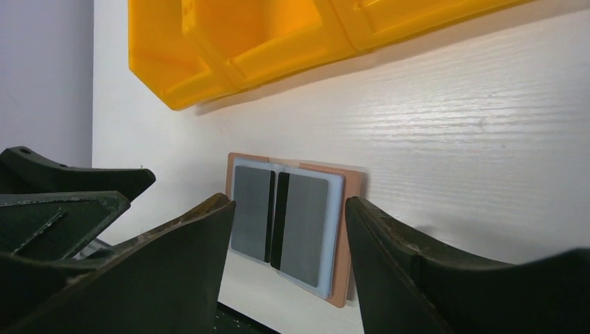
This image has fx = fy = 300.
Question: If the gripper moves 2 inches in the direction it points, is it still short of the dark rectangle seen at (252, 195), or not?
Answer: yes

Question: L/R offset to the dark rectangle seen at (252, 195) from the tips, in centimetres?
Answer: 3.6 to the left

